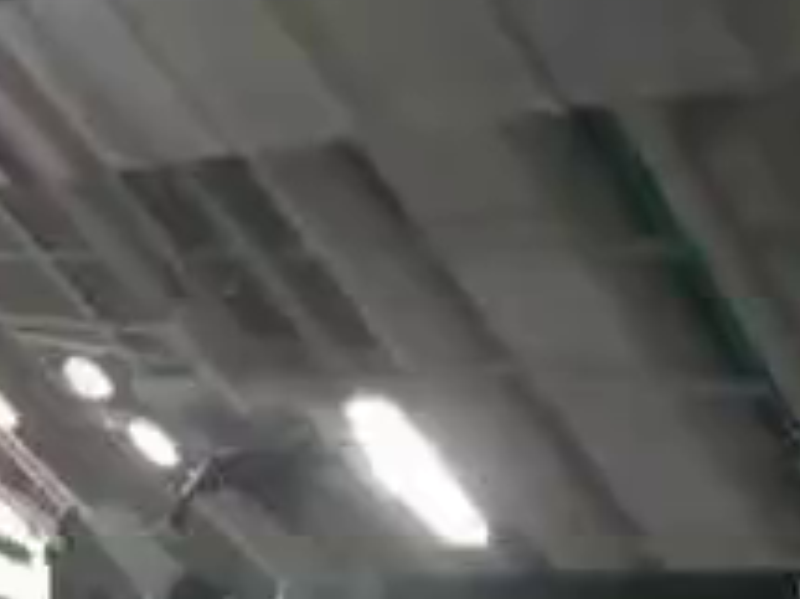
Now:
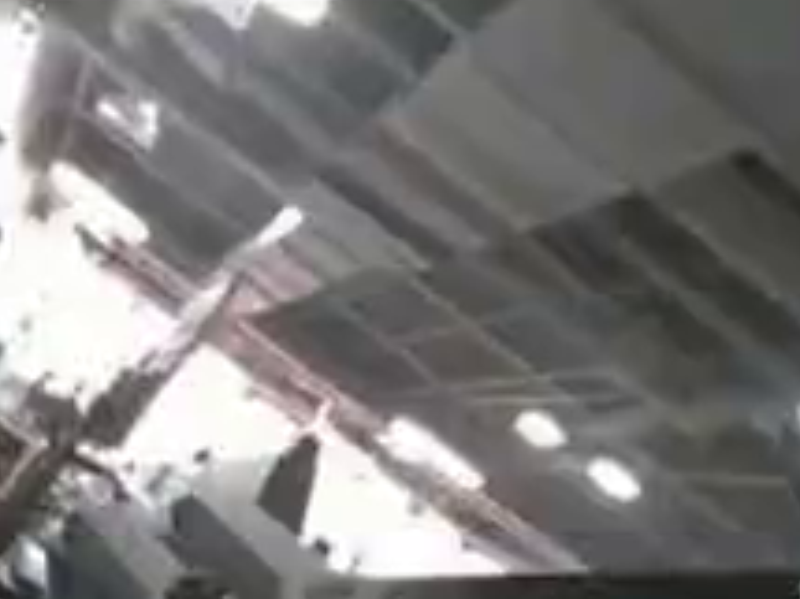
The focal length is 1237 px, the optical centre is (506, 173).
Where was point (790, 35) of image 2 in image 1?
[410, 38]
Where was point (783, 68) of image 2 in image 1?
[397, 69]
